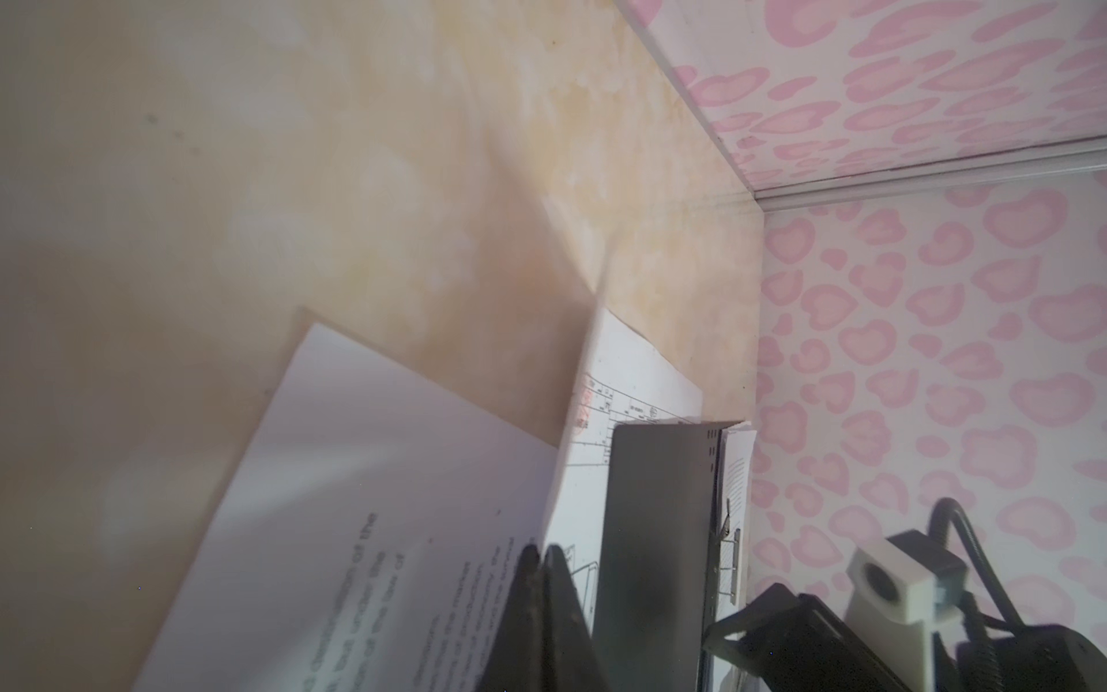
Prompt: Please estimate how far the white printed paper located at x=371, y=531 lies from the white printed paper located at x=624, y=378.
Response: 14.2 cm

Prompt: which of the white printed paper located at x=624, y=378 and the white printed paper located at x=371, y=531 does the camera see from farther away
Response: the white printed paper located at x=624, y=378

